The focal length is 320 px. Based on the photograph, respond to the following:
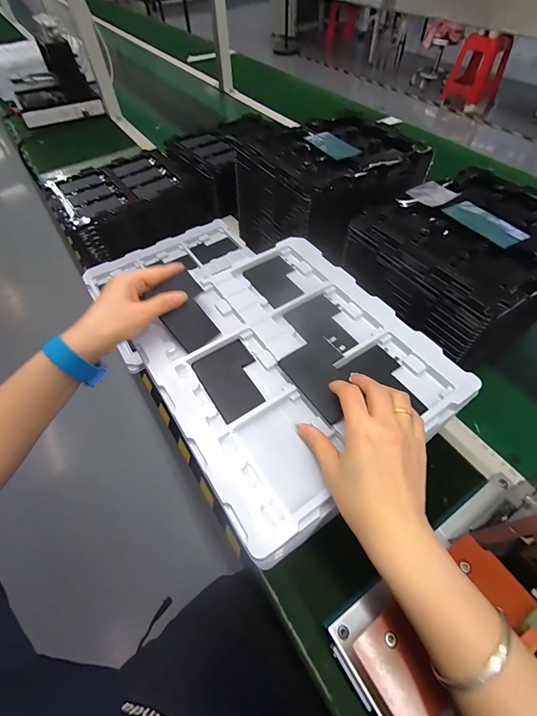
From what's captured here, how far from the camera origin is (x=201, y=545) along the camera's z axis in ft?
2.72

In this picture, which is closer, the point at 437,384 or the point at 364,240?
the point at 437,384

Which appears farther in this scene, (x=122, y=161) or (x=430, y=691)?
(x=122, y=161)

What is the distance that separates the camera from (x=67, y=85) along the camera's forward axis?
104.3 cm

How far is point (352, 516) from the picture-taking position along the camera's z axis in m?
0.24

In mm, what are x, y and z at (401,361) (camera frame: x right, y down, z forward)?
(149, 4, 363)

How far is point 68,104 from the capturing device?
106.9cm

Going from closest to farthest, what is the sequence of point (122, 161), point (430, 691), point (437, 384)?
point (430, 691) → point (437, 384) → point (122, 161)

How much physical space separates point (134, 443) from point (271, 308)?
56.6 centimetres

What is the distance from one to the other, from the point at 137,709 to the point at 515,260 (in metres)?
0.53

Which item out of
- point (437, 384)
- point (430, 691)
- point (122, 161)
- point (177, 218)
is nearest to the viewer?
point (430, 691)

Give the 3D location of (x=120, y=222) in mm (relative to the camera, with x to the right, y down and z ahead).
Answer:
(-305, -279, 667)

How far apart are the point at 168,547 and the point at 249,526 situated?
2.191 feet

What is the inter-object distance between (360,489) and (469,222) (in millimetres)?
391

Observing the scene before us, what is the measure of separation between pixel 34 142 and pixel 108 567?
4.182 ft

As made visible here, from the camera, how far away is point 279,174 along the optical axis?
1.657ft

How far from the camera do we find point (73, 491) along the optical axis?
2.314 ft

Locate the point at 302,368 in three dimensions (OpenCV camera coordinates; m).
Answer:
(0.036, 0.012, 0.349)

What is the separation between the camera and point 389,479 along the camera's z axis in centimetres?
23.3

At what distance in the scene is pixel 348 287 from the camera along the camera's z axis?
1.379 ft

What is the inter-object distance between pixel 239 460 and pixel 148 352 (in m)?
0.16

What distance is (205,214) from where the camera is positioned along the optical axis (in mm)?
719

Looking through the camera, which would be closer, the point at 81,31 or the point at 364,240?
the point at 364,240
